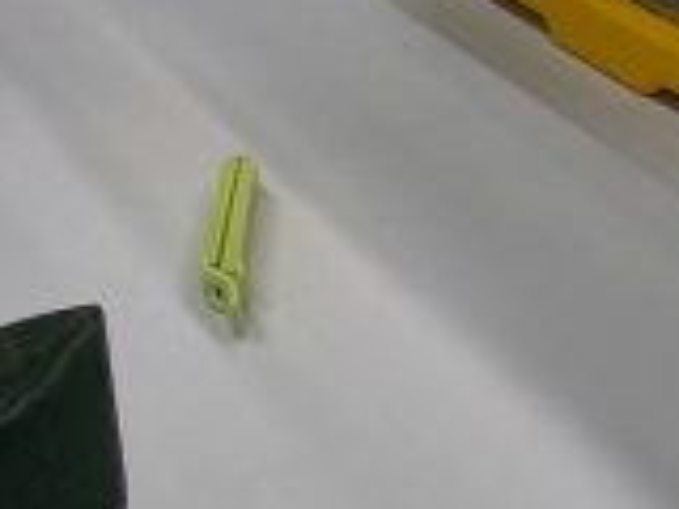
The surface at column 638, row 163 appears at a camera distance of 301 mm.
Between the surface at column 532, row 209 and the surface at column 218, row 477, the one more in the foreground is the surface at column 218, row 477.
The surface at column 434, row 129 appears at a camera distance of 318 mm.
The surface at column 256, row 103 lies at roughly 330 mm from the camera.
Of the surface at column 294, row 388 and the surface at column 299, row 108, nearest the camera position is the surface at column 294, row 388.
